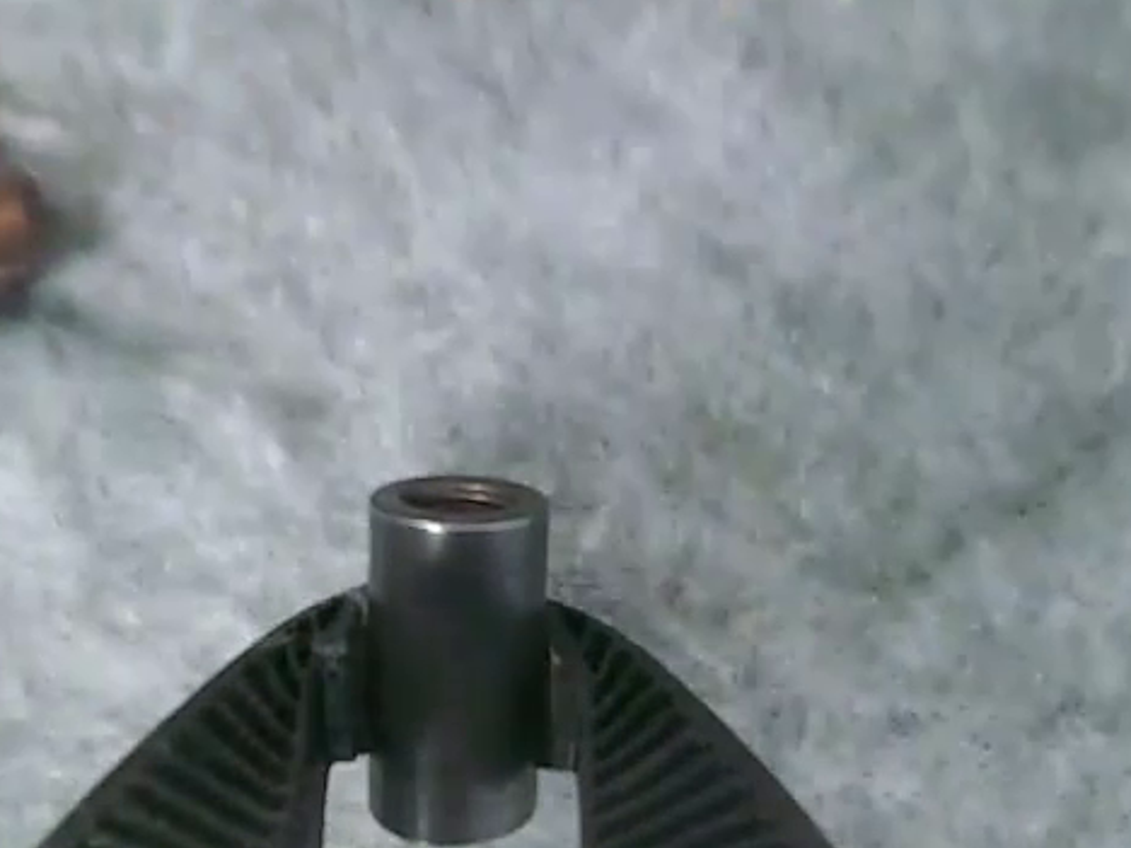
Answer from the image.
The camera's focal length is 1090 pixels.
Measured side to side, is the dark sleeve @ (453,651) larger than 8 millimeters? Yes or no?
Yes.
